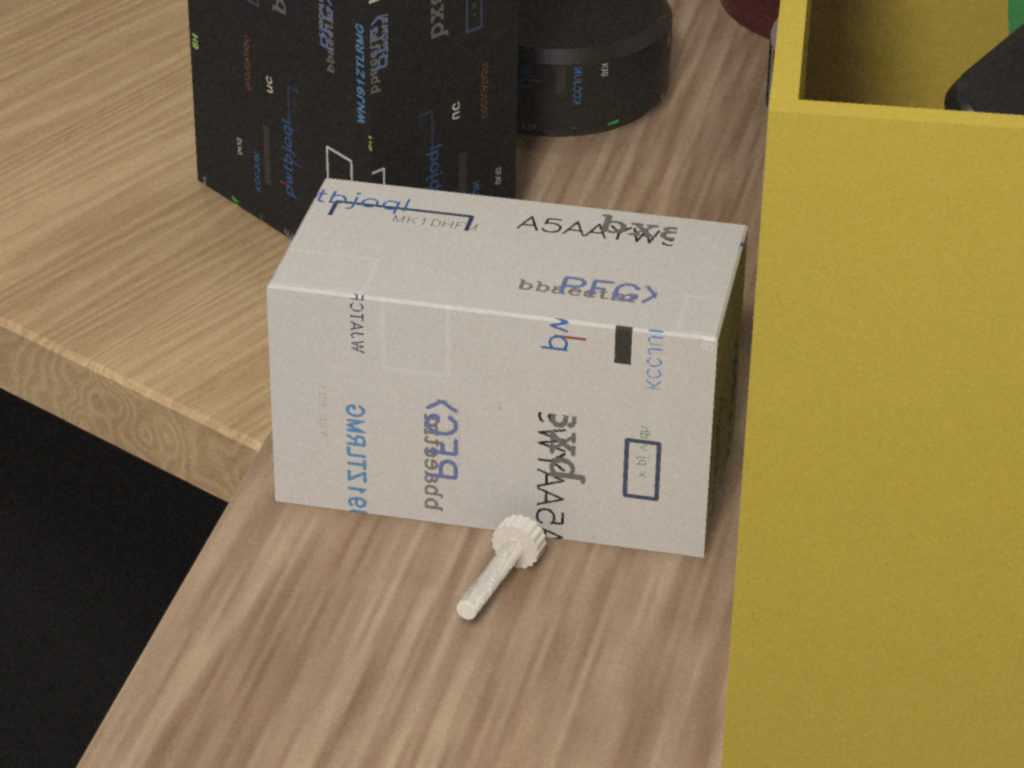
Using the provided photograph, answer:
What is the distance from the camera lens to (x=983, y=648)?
1.985 ft

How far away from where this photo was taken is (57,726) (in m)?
1.539

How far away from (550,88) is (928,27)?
136 millimetres

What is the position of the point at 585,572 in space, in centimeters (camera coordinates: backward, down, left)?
(-77.8, 5.3, -2.1)

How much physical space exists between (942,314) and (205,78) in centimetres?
43.0

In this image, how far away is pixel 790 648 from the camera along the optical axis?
0.612 m

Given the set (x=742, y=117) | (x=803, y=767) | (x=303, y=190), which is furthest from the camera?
(x=742, y=117)

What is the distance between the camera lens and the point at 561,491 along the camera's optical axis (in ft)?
2.562

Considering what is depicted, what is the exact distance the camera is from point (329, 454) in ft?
2.593

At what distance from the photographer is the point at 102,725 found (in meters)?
0.720

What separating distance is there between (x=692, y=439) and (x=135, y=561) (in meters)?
0.827

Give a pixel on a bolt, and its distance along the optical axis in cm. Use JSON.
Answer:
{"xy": [511, 551], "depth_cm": 77.0}

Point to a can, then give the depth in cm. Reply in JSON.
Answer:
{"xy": [590, 64], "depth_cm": 97.6}

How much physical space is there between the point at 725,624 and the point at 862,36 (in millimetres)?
264

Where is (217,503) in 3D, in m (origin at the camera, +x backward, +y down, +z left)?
(-1.586, 0.069, 0.169)

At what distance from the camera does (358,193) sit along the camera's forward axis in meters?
0.807

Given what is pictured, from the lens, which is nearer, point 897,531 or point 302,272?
point 897,531

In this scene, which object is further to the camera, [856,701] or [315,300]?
[315,300]

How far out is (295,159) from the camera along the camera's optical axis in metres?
0.910
